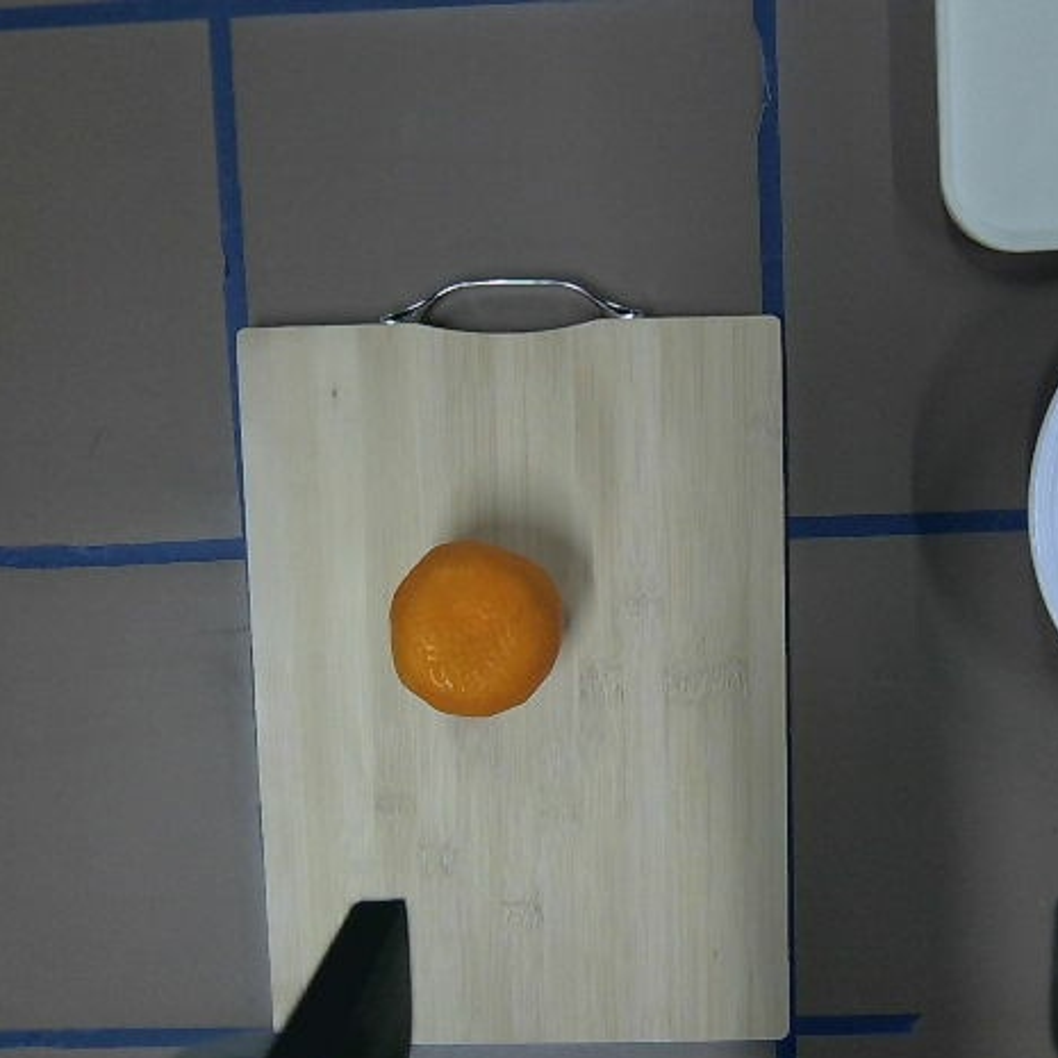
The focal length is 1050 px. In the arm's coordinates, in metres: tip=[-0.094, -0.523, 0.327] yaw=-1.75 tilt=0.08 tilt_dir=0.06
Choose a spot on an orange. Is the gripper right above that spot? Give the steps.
Orange: pixel (476, 631)
Where the gripper would land: (687, 650)
Offset right in the image ~ -0.083 m
Offset up in the image ~ 0.019 m
Image right, in the arm's axes = (cos(yaw), sin(yaw)) = (cos(-1.75), sin(-1.75)) = (-0.178, -0.984)
Image up, in the arm's axes = (-sin(yaw), cos(yaw)) = (0.984, -0.178)
Move = offset right * image right + offset up * image up = -0.083 * (-0.178, -0.984) + 0.019 * (0.984, -0.178) = (0.033, 0.078) m
Target = tip + move = (-0.094, -0.523) + (0.033, 0.078) = (-0.061, -0.445) m
Distance to move = sqrt(0.033**2 + 0.078**2) = 0.085 m
Lined up (within 0.02 m)? 0.085 >= 0.02, so no
